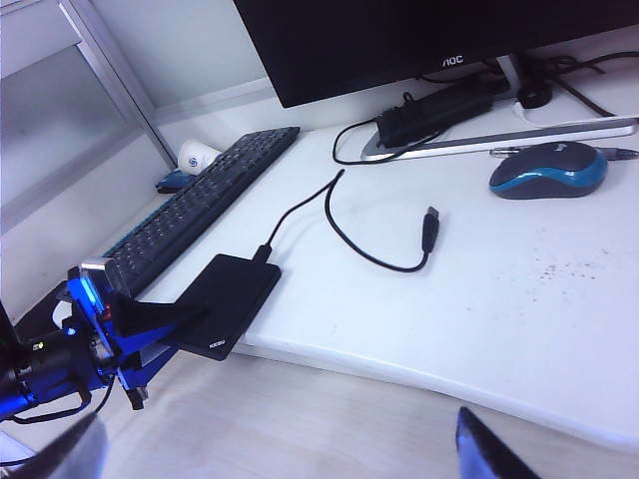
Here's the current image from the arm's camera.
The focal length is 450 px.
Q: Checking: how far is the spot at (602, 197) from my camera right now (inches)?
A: 15.2 in
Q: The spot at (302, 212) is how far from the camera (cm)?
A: 58.0 cm
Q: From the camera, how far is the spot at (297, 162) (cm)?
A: 71.7 cm
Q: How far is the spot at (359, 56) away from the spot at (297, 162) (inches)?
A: 7.7 in
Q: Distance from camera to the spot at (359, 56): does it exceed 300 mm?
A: yes
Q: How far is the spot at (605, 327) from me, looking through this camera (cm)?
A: 29.1 cm
